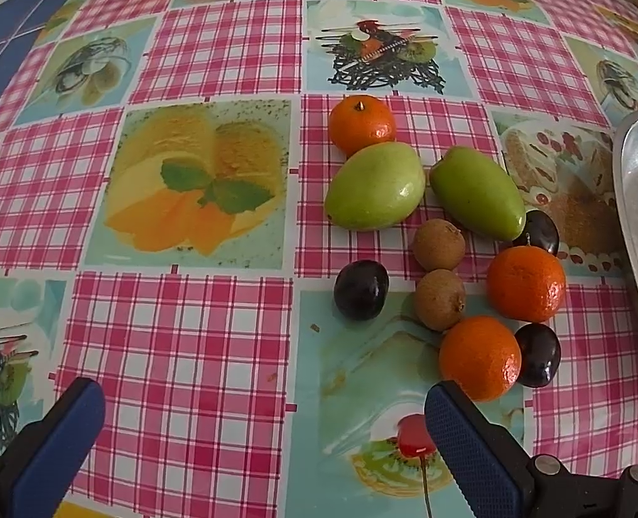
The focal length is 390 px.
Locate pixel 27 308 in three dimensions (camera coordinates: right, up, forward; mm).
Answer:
(-171, -29, 179)

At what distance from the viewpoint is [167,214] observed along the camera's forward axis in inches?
7.96

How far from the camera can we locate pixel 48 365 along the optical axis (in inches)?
6.54

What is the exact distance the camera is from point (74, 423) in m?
0.08

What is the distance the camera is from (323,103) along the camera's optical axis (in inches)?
9.12

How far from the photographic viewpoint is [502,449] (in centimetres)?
7.5

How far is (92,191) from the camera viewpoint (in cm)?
21.0

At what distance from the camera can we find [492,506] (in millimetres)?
68

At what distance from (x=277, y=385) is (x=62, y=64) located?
1.090 ft

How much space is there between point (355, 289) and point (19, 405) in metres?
0.19

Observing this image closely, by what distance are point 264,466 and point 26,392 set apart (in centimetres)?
13.9

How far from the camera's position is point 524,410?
0.16 metres

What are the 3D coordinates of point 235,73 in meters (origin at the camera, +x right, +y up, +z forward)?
(-0.054, 0.130, 0.243)

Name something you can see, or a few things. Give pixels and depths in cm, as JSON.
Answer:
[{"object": "table", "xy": [179, 328], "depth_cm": 17.8}]

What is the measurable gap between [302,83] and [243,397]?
0.642 feet

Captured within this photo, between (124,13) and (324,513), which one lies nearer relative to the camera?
(324,513)

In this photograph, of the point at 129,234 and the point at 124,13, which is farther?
the point at 124,13

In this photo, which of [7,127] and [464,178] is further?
[7,127]
